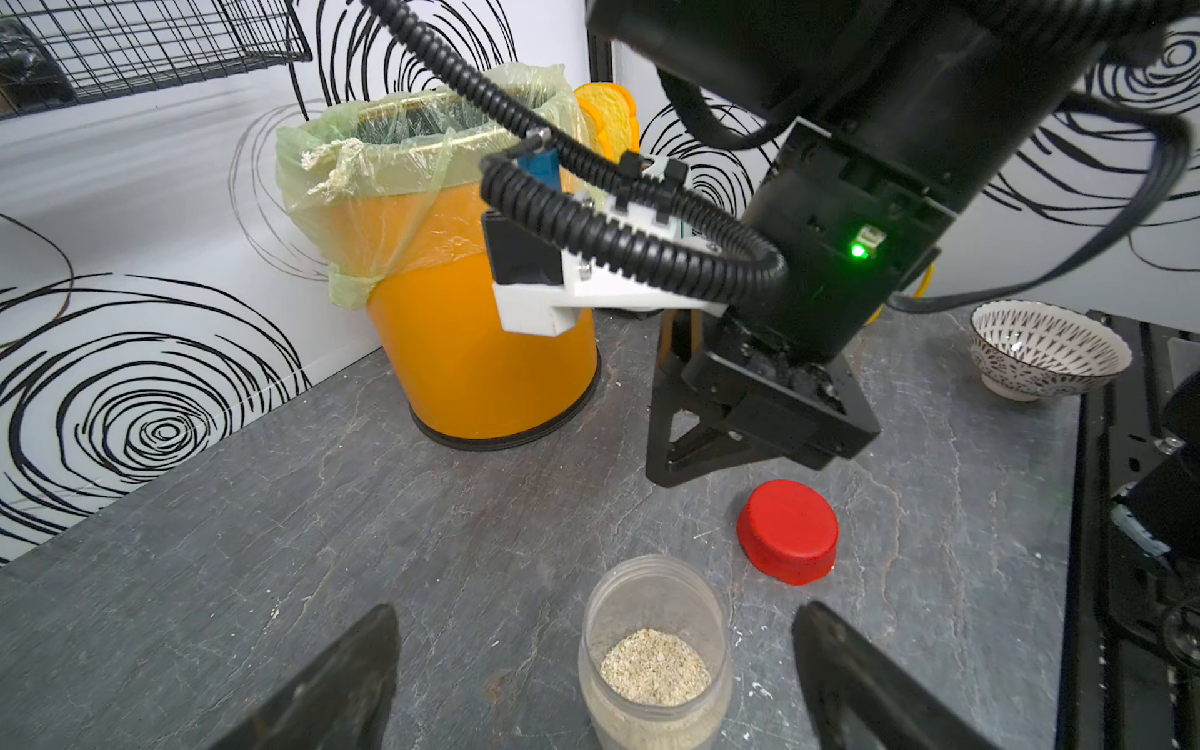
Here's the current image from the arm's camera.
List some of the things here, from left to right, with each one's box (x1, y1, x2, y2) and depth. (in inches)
- orange trash bin: [276, 63, 599, 449], 10.7 in
- red lid: [738, 480, 839, 586], 12.2 in
- patterned white bowl: [971, 300, 1132, 401], 17.2 in

